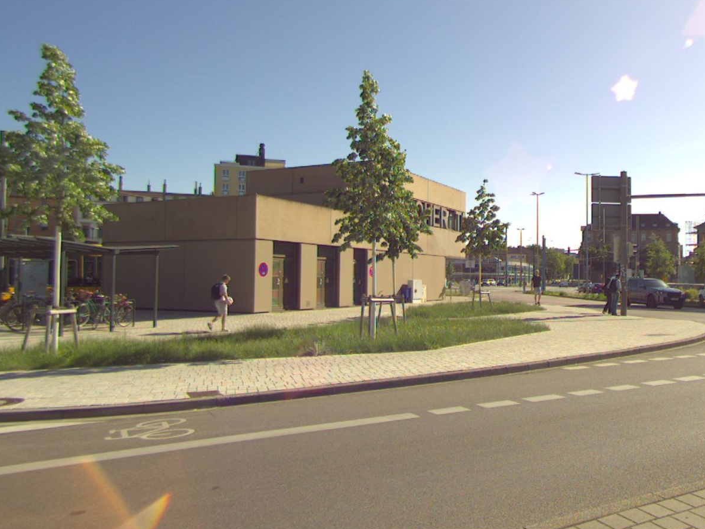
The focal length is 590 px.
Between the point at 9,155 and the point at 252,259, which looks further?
the point at 252,259

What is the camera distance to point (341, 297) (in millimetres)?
29179

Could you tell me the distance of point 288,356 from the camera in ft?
35.5

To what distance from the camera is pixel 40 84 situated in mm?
12314

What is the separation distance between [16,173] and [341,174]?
21.0 ft

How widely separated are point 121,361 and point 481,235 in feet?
59.6

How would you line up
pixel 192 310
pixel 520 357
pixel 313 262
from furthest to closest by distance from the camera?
pixel 313 262 → pixel 192 310 → pixel 520 357

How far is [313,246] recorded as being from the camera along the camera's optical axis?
89.6 feet

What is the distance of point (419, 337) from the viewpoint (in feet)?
40.9

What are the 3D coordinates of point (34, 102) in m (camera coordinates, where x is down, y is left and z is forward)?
(-3.01, 6.05, 12.35)

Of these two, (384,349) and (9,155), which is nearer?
(384,349)

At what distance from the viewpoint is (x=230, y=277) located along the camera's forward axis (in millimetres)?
24650

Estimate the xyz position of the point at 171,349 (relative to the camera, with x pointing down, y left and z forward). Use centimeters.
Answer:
(154, 337, 1180)

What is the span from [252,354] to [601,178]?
19.6 m

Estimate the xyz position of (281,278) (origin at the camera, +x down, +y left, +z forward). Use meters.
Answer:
(0.57, 2.97, 26.16)

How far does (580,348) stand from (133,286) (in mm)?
21910

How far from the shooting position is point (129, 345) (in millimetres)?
12021

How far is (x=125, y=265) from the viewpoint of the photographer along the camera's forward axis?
27.9 meters

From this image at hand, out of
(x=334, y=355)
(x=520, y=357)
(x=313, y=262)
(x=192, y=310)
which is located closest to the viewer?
(x=520, y=357)

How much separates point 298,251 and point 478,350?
53.2 ft

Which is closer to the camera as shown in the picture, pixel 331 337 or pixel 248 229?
pixel 331 337

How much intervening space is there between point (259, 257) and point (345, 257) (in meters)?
6.06

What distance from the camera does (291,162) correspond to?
34.6m
